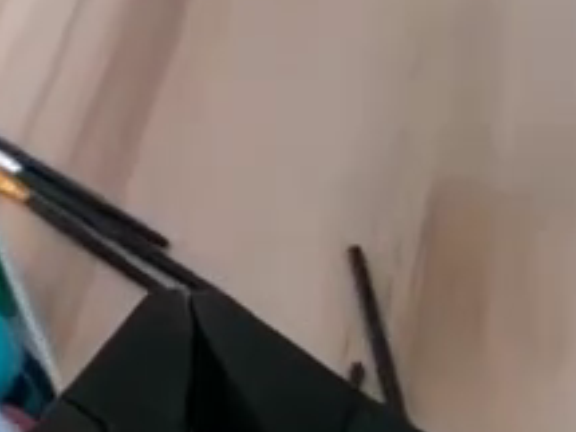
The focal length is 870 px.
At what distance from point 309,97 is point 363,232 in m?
0.062

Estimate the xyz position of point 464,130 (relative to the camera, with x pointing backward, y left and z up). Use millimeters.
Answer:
(-332, -62, 31)

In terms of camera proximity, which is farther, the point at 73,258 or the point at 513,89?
the point at 513,89

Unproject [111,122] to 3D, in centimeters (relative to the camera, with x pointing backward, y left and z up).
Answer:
(-34.6, 7.2, 3.8)

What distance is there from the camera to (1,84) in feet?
1.182

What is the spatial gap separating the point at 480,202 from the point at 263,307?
83mm

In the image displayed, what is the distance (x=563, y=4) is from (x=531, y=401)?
0.525ft

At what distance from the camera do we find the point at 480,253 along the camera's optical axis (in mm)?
307

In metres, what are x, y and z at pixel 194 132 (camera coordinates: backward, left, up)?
(-0.340, 0.038, 0.033)

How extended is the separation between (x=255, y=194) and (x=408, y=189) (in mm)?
54

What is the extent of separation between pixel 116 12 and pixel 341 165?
0.127 m

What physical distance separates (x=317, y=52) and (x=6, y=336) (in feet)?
0.613

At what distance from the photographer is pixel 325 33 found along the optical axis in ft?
1.180

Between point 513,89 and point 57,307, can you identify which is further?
point 513,89

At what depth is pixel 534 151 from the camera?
32.5cm

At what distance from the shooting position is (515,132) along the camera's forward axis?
1.082ft

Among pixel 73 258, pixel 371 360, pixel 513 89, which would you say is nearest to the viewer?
pixel 371 360

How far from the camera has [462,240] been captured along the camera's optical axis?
0.310m

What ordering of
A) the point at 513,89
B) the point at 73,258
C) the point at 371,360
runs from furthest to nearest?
1. the point at 513,89
2. the point at 73,258
3. the point at 371,360

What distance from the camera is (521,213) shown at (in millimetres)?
314

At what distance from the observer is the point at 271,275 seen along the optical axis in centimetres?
30.8

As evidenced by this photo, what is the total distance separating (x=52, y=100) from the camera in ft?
1.158
